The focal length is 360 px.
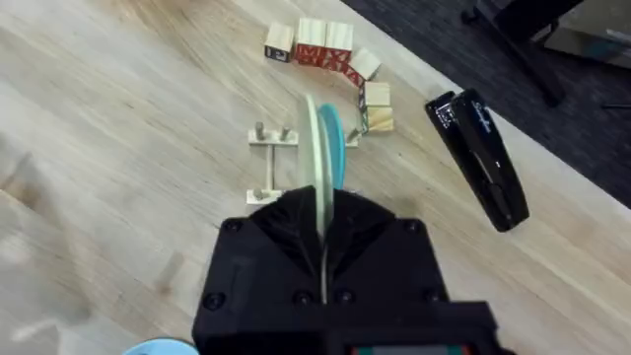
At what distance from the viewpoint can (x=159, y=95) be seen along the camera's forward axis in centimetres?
41.1

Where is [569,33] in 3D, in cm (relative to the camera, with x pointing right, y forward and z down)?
(97.0, 140.0, -54.3)

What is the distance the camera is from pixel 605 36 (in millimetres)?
1393

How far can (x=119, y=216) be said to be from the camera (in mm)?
388

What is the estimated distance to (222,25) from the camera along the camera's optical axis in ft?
1.420

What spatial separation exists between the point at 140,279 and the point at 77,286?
62 millimetres

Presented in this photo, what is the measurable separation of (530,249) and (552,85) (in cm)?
126.3

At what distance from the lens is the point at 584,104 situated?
1505 mm

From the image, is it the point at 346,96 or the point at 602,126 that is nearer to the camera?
the point at 346,96

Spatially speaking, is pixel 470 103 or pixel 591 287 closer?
pixel 470 103

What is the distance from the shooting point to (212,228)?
40.0 centimetres

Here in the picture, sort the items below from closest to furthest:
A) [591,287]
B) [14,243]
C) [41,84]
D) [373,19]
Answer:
1. [14,243]
2. [41,84]
3. [591,287]
4. [373,19]

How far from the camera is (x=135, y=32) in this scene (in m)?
0.417

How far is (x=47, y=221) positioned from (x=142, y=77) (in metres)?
0.183

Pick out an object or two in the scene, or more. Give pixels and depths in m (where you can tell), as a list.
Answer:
- cream plate (317, 157)
- black stapler (481, 157): 0.416 m

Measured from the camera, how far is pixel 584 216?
18.44 inches

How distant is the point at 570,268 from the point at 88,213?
0.573m

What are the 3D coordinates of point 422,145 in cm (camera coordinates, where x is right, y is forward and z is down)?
(12.8, 44.9, -3.3)
